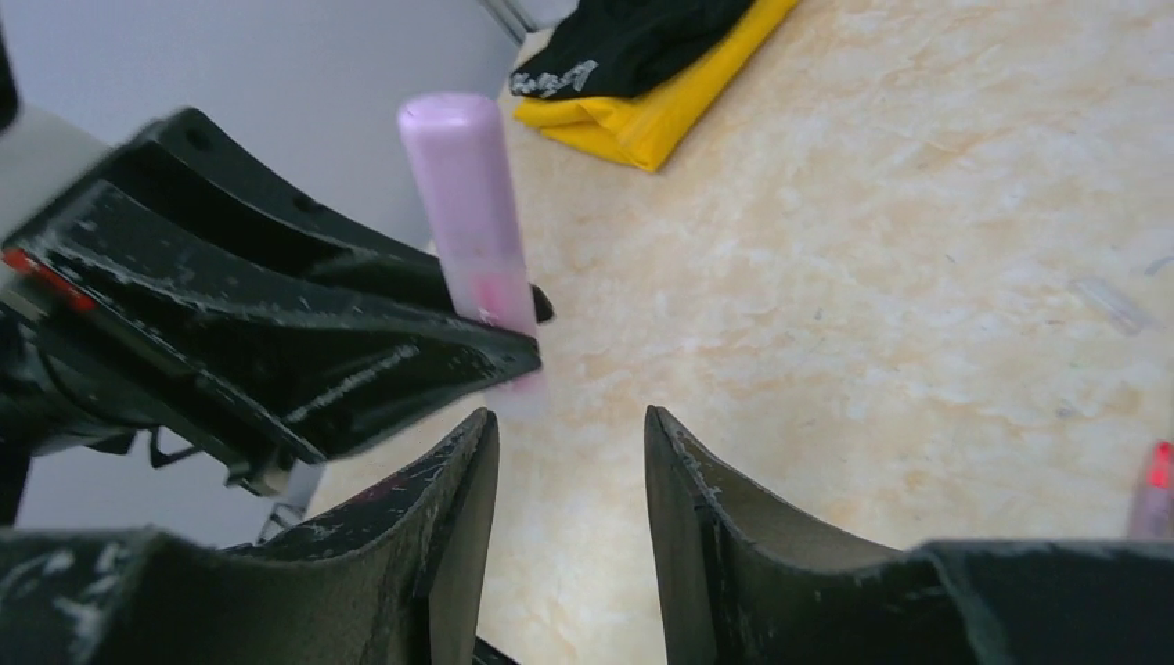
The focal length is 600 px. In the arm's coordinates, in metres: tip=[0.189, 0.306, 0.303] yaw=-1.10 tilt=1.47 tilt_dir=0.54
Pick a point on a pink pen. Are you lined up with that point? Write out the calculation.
Pink pen: at (450, 121)
Where the gripper would land if lowered straight down: (846, 593)
Gap right in the image: about 0.006 m (measured in the arm's xy plane; from this camera angle, the point appears left of the landing spot)
Gap up in the image: about 0.049 m
Image right, in the arm's axes = (cos(yaw), sin(yaw)) = (cos(-1.10), sin(-1.10)) = (0.454, -0.891)
Image up, in the arm's axes = (-sin(yaw), cos(yaw)) = (0.891, 0.454)
Move = gap right * image right + gap up * image up = 0.006 * (0.454, -0.891) + 0.049 * (0.891, 0.454) = (0.046, 0.017) m
Goal = tip + move = (0.189, 0.306) + (0.046, 0.017) = (0.235, 0.323) m
Length of the move = sqrt(0.046^2 + 0.017^2) = 0.049 m
Lined up (within 0.02 m)? 0.049 >= 0.02, so no
